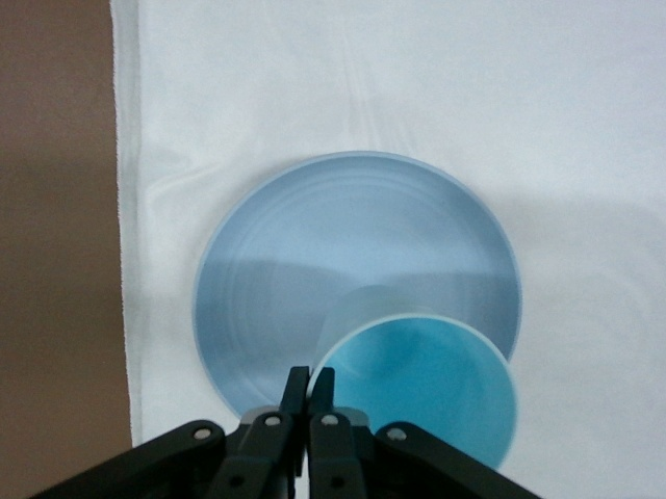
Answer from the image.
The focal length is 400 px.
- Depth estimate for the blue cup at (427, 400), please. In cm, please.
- Around 19.9cm
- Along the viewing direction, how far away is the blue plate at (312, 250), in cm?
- Around 24.9cm
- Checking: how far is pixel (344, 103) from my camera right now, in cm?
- Around 23.5cm
